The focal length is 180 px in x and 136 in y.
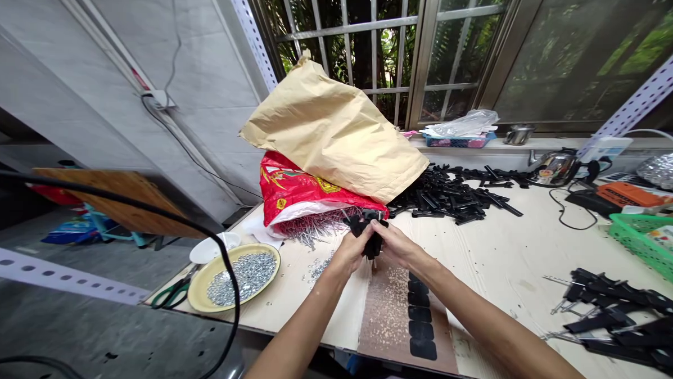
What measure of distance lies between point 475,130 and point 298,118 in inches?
27.51

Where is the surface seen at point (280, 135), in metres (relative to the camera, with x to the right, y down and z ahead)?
(-0.209, -0.270, 0.702)

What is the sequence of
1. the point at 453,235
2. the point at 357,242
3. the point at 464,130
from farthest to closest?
the point at 464,130 → the point at 453,235 → the point at 357,242

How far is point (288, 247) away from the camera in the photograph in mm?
532

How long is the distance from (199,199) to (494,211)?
1643mm

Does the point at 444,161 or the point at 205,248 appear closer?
the point at 205,248

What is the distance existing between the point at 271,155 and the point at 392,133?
525 millimetres

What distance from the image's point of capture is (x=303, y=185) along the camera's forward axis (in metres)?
0.648

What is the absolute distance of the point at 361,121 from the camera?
0.595 meters

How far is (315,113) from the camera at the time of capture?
0.625 metres

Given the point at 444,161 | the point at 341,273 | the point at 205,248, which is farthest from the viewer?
the point at 444,161

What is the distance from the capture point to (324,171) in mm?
663

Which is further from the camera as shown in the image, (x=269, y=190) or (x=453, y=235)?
(x=269, y=190)

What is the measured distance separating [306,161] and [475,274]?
71.4 centimetres

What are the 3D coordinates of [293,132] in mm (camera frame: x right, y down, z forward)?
(-158, -283, 686)

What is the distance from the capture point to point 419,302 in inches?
13.23

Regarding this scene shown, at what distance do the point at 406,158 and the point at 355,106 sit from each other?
284mm

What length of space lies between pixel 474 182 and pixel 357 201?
558mm

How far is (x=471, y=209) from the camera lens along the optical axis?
1.732ft

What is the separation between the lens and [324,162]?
2.072 ft

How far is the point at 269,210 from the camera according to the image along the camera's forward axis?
1.921 ft

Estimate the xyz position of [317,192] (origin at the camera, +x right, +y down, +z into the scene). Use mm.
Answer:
(-60, 11, 591)
